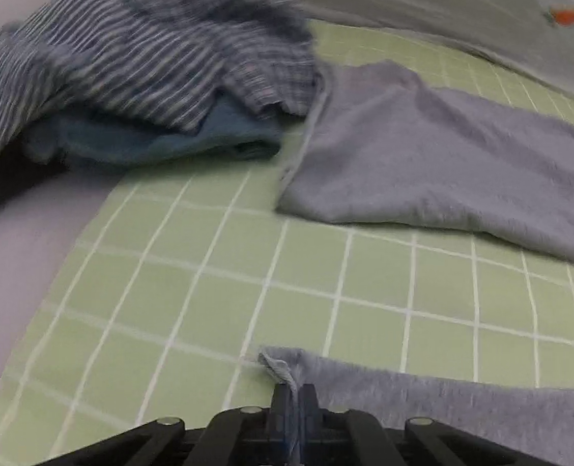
**Question:** How far is the spot at <343, 396> from where the picture was taken? A rough figure will do.
**Answer:** roughly 15 cm

**Question:** Quick check: how far is the spot at <141, 97> from the spot at <343, 396>? A rough figure will do.
**Answer:** roughly 22 cm

**Question:** Now determine: the spot at <329, 209> or the spot at <247, 428>, which is farther from the camera?
**Answer:** the spot at <329, 209>

**Question:** what is distance of the spot at <424, 234> to the camera
A rough figure will do.
**Answer:** roughly 23 cm

**Question:** Can you tell me whether the spot at <140, 407> or the spot at <141, 97> is closer to the camera?
**Answer:** the spot at <140, 407>

**Question:** How far off is the spot at <43, 309> from whoever took this picture? A rough figure will do.
**Answer:** roughly 20 cm

